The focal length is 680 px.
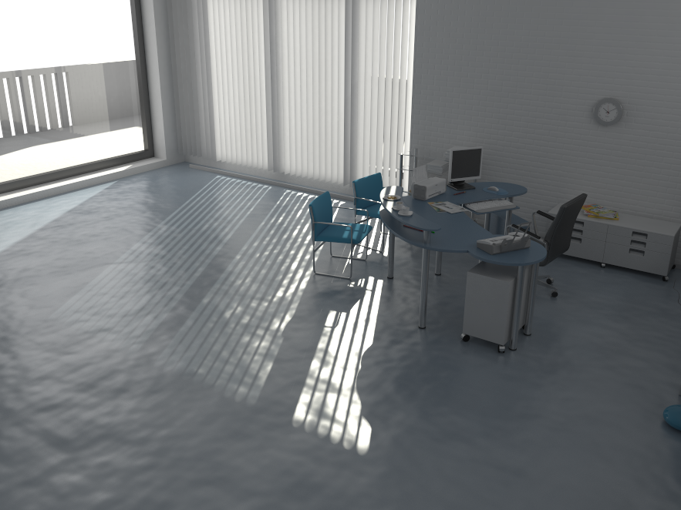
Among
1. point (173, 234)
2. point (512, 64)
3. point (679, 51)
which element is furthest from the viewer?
point (173, 234)

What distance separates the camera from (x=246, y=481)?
3.94m

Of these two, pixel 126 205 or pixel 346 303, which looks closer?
pixel 346 303

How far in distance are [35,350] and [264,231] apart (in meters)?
3.12

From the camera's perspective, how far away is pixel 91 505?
376cm

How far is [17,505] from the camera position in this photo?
3.76m

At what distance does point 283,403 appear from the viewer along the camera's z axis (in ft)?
15.3

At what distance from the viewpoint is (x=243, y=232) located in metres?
7.85

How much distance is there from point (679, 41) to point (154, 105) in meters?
7.26

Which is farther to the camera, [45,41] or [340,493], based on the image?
[45,41]

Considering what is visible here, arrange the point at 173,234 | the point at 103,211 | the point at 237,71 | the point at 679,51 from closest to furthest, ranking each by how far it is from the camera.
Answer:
the point at 679,51, the point at 173,234, the point at 103,211, the point at 237,71

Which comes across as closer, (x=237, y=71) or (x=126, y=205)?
(x=126, y=205)

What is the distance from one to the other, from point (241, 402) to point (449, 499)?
159cm

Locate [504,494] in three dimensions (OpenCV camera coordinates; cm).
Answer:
(92, 134, 384)

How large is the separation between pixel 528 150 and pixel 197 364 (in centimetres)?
437

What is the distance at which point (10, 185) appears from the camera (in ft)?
29.2

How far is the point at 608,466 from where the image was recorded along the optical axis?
4056 mm

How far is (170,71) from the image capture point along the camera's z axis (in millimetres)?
10312

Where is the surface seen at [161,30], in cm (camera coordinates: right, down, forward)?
(-261, -328, 1000)

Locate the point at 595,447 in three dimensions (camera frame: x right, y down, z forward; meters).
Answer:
(1.58, 1.19, 4.23)

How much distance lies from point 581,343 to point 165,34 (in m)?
7.57

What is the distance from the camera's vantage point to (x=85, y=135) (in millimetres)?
9725

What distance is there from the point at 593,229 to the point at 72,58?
7066 mm
